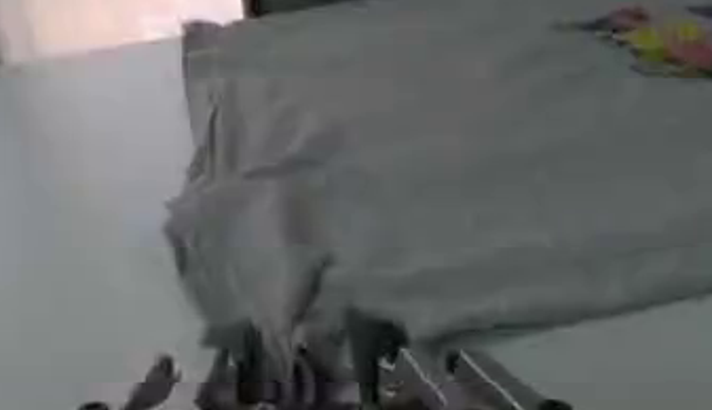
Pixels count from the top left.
Q1. Answer this for the image: the point at column 647, row 222 closer to the camera than the point at column 334, row 320?
A1. Nope

Q2. I'd like the distance from the camera to the point at column 605, row 125.
A2. About 13.1 inches

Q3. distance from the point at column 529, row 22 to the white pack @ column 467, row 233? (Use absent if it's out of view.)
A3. absent

